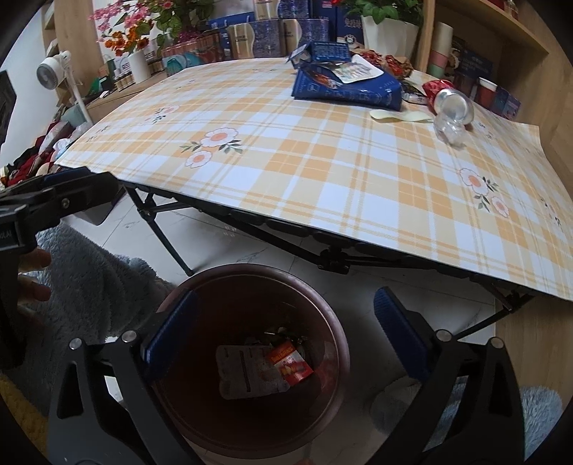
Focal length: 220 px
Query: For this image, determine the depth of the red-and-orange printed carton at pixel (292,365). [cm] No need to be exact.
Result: 37
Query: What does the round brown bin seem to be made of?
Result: plastic
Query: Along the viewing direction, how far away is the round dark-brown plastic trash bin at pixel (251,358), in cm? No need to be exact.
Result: 37
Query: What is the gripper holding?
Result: nothing
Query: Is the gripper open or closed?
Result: open
